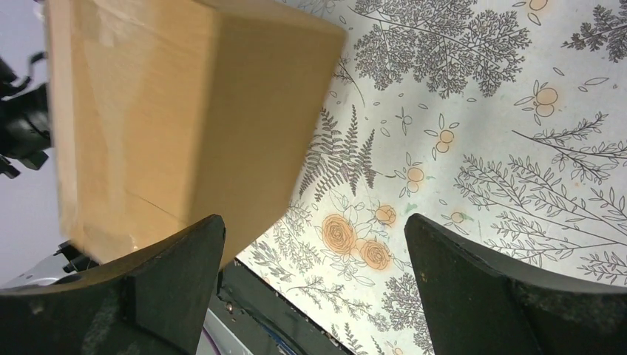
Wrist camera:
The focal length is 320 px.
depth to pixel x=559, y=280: 72 mm
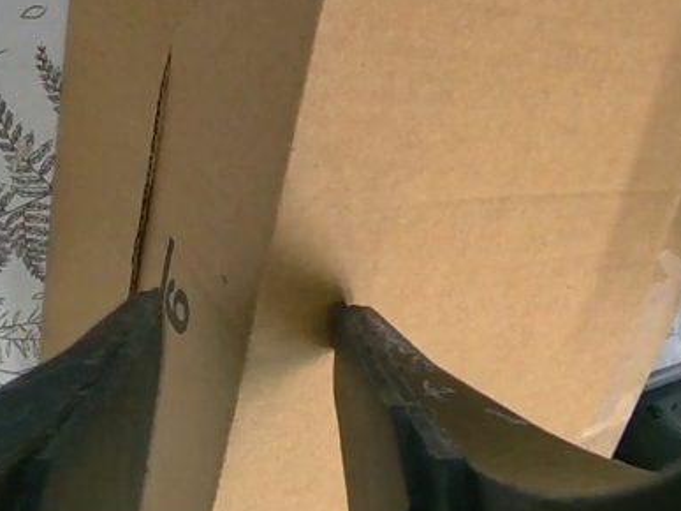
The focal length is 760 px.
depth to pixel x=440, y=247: 160 mm
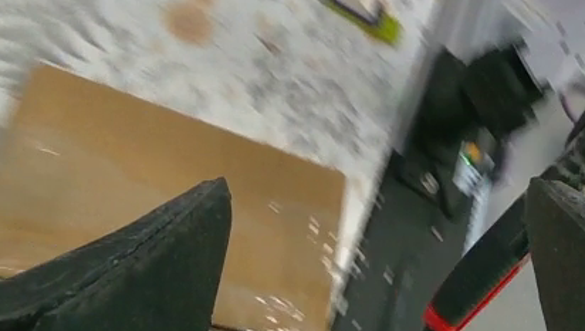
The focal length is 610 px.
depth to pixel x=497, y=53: 554 mm
